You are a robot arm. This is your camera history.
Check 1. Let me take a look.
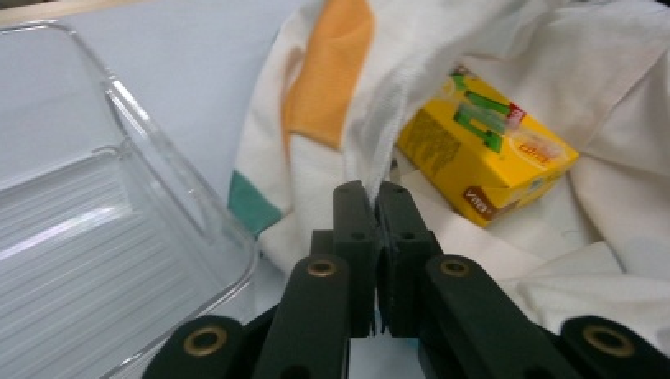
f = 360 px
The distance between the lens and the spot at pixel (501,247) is 198 millimetres.
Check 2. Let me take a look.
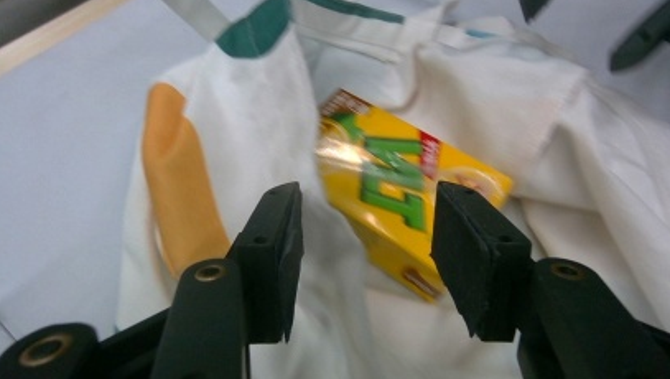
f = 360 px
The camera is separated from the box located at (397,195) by 170 millimetres.
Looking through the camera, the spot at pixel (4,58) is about 291 millimetres away.
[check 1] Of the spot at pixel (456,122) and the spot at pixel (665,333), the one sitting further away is the spot at pixel (456,122).
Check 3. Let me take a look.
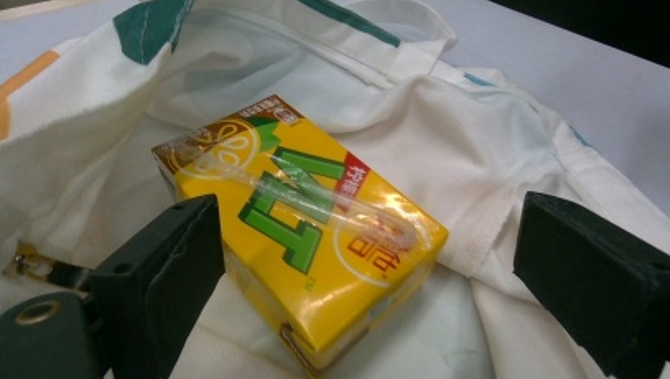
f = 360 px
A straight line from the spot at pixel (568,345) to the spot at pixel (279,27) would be 214 millimetres long.
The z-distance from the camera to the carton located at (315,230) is 127 millimetres.
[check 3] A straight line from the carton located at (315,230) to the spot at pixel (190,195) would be 49 millimetres long.
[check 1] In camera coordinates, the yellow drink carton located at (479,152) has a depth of 194 millimetres.
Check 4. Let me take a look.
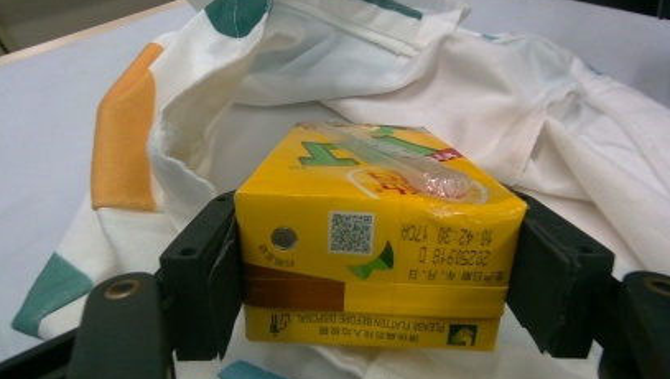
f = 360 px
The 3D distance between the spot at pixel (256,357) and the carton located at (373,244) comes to 86 millimetres.
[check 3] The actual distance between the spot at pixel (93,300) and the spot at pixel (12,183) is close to 61 millimetres.
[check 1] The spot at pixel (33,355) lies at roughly 143 millimetres from the camera.
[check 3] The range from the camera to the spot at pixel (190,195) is 133 millimetres.
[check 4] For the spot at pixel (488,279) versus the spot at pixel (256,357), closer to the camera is the spot at pixel (488,279).
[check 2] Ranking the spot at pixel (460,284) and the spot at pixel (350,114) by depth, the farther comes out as the spot at pixel (350,114).
